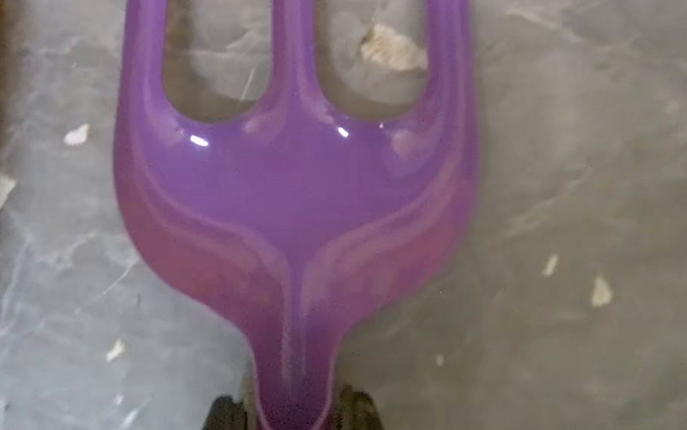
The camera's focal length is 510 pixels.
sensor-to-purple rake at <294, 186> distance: 98 mm
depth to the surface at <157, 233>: 99 mm
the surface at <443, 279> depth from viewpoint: 106 mm
